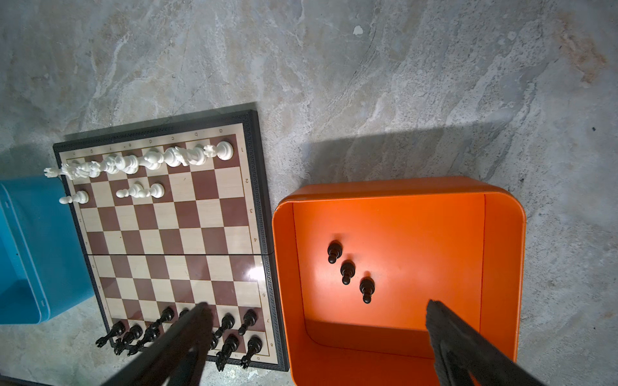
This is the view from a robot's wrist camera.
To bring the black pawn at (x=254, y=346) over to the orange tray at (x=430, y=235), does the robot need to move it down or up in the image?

Up.

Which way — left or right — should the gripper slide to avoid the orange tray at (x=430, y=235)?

Left.

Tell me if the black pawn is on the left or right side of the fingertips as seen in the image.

Left.

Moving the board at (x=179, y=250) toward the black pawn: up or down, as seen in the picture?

Down.

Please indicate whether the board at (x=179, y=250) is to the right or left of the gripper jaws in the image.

Left.

